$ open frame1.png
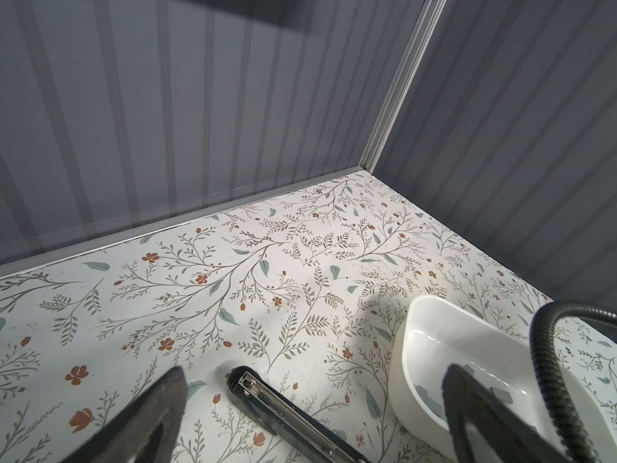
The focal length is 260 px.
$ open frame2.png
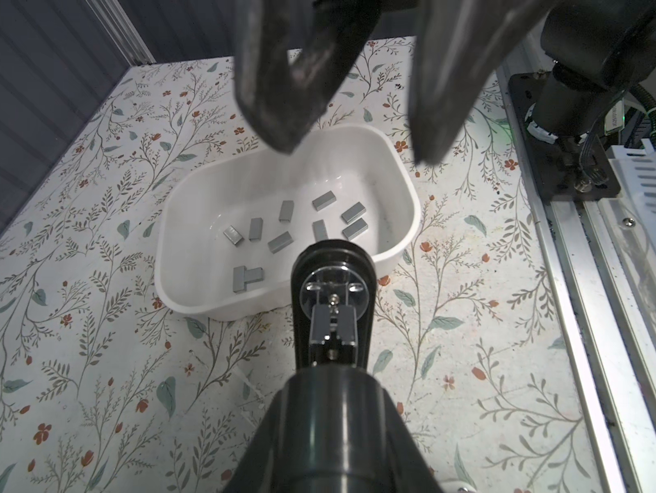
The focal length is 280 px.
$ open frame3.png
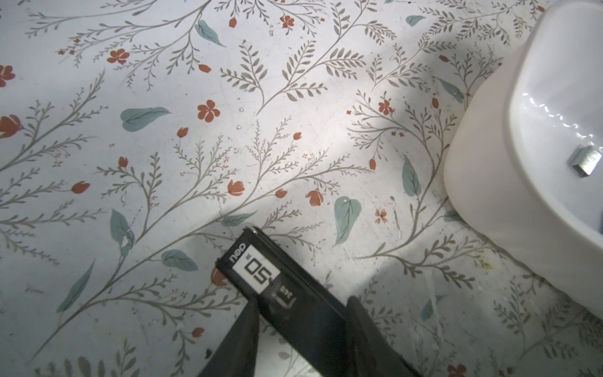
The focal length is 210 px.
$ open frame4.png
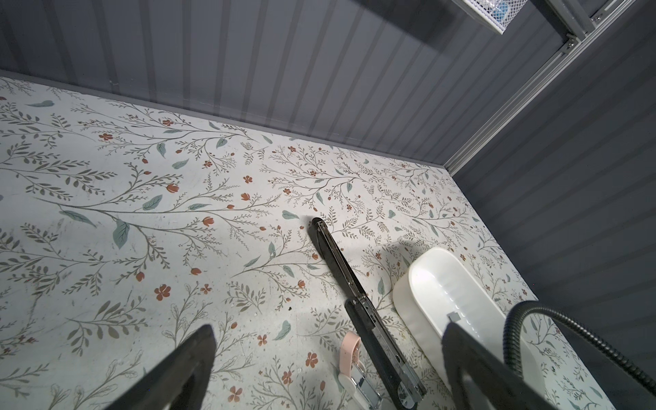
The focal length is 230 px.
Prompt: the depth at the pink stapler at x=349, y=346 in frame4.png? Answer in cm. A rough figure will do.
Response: Maybe 26 centimetres.

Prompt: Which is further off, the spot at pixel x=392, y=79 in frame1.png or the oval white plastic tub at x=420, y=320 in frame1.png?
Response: the spot at pixel x=392, y=79 in frame1.png

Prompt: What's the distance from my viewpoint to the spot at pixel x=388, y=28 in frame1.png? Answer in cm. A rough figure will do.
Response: About 57 centimetres.

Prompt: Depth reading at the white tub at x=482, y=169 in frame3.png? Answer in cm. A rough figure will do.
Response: Maybe 12 centimetres.

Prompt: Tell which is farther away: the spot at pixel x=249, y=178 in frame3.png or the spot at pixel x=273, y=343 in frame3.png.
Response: The farther one is the spot at pixel x=249, y=178 in frame3.png.

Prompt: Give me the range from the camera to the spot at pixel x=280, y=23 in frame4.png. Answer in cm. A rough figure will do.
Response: Around 42 centimetres.

